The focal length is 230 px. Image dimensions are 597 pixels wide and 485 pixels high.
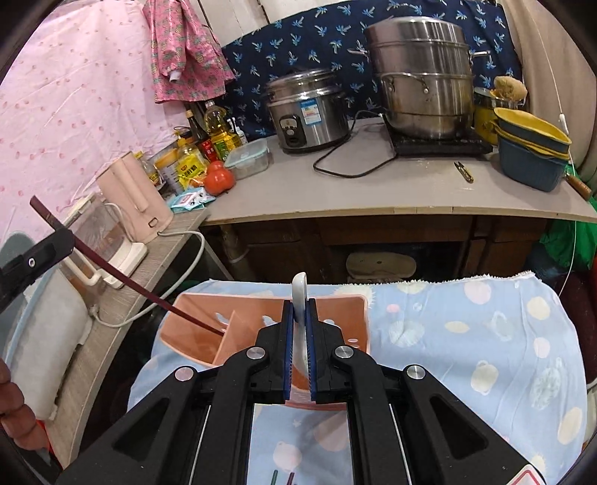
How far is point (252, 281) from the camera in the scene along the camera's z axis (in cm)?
89.8

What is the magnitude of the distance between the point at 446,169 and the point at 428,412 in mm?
552

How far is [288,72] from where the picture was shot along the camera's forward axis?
2.283 feet

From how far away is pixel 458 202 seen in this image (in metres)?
0.355

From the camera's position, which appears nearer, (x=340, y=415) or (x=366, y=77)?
(x=340, y=415)

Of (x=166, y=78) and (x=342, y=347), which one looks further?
(x=166, y=78)

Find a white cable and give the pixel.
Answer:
[200,253]

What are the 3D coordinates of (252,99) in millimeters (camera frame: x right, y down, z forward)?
(-219, -687, 873)

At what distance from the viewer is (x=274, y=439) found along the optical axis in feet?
0.665

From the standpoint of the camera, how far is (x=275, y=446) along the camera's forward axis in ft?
0.642

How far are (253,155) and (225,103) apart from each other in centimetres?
54.2

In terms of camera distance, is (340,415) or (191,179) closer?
(340,415)

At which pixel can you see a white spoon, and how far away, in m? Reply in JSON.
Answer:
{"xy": [300, 299], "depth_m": 0.115}

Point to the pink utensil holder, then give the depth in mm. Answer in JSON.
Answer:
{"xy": [231, 317], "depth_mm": 210}

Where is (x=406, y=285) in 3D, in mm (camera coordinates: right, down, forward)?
(158, 52, 315)

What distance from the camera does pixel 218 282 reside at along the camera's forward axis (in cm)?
44.7

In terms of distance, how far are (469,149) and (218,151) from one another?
83.9 centimetres

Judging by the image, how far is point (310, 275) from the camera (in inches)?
32.86

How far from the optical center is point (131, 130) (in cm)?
63.3

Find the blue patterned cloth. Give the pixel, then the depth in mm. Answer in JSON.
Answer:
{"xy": [466, 336], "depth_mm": 202}

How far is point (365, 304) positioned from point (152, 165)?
94.6cm
